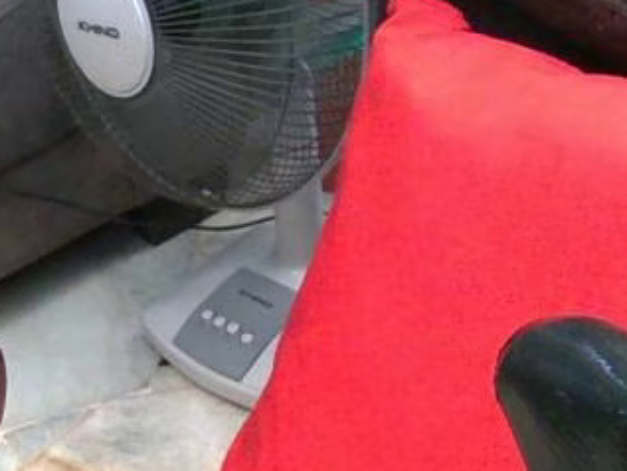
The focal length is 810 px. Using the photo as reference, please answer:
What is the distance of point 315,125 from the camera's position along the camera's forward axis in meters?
0.59

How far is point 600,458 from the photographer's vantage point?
8.3 cm

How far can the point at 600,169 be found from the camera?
29.5 cm

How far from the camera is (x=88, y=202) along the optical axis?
0.88 meters

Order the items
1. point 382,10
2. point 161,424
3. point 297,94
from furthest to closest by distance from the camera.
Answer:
point 161,424 → point 297,94 → point 382,10

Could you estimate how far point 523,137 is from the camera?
1.041ft

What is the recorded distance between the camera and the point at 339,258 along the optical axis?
1.180 feet

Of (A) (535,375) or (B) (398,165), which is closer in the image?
(A) (535,375)

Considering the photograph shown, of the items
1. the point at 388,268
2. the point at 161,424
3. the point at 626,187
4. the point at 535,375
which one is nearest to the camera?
the point at 535,375

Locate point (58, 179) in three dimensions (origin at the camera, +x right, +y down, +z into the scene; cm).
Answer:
(-27.1, -6.1, 84.0)

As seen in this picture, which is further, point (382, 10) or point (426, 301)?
point (382, 10)

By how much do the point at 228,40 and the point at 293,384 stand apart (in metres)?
0.28

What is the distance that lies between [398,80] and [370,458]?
162 mm

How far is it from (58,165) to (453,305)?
2.019 feet

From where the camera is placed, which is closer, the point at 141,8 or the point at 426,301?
the point at 426,301

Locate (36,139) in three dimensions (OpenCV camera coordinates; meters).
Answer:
(-0.276, -0.097, 0.787)

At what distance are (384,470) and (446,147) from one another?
0.13 metres

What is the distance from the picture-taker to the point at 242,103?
0.58 meters

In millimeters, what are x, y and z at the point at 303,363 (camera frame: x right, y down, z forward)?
(-5, 57, 362)

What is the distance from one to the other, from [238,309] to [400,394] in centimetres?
51.9

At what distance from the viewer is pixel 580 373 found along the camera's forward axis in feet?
0.29

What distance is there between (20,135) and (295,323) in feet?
1.65

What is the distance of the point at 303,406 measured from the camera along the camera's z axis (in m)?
0.36
